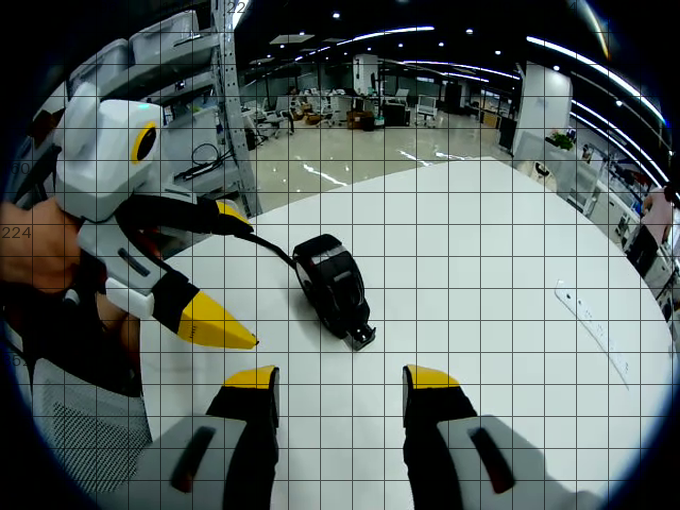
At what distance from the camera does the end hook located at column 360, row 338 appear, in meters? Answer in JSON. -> {"estimate_m": 0.204}
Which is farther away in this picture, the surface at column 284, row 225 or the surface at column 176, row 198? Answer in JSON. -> {"estimate": "surface at column 284, row 225"}
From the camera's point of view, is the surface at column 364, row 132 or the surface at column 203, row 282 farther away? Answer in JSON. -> {"estimate": "surface at column 364, row 132"}
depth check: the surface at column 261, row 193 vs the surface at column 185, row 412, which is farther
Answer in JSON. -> {"estimate": "surface at column 261, row 193"}
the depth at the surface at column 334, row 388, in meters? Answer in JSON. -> {"estimate_m": 0.184}
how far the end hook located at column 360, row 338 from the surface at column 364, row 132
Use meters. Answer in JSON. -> {"estimate_m": 4.459}
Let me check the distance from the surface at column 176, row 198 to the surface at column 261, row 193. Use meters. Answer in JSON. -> {"estimate_m": 2.231}
